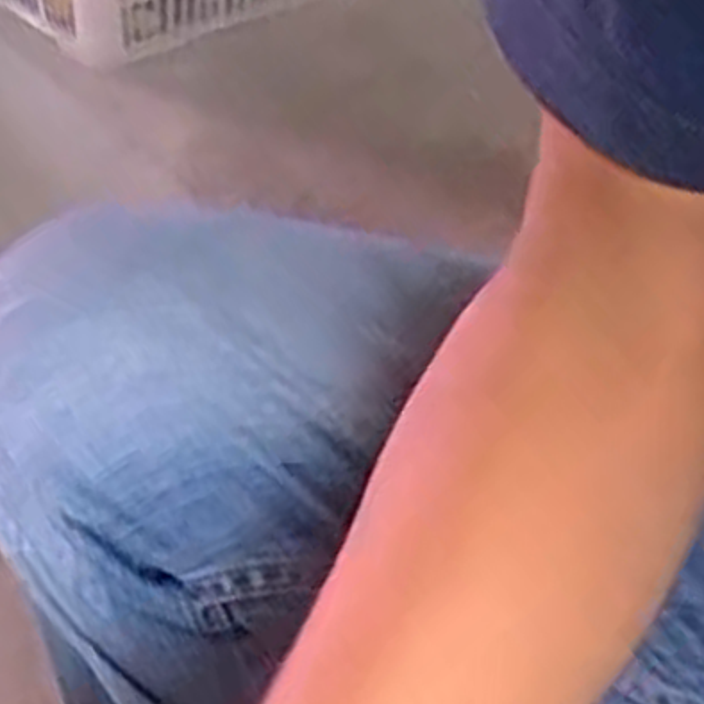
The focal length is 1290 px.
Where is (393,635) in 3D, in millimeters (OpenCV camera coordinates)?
(11, 72, 333)

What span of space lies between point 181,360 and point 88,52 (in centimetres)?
68.8

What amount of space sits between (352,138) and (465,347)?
770 mm

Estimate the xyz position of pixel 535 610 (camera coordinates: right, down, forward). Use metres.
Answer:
(0.048, 0.067, 0.341)

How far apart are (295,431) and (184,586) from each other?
2.46 inches

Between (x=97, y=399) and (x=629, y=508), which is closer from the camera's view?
(x=629, y=508)

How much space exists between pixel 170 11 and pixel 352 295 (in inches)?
28.19

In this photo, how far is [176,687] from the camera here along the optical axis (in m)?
0.45

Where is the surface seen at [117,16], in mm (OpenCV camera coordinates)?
(-197, -281, 1065)

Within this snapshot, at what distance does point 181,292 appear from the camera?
1.439 feet

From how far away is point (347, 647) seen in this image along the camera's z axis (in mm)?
336

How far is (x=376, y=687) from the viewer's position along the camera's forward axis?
0.33 m

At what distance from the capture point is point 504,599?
33.9 cm

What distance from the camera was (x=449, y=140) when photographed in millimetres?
1138

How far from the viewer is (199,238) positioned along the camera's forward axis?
45.8 cm

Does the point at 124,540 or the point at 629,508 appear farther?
the point at 124,540

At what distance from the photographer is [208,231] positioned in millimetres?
461

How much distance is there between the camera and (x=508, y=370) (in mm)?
353

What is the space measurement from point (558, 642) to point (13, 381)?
0.19 meters

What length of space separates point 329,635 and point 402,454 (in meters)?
0.05

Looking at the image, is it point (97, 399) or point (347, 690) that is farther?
point (97, 399)
